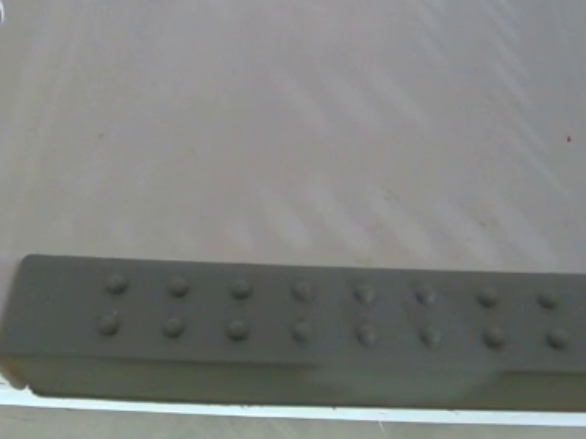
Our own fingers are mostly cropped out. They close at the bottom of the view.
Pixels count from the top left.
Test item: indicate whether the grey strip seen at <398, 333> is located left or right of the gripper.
right
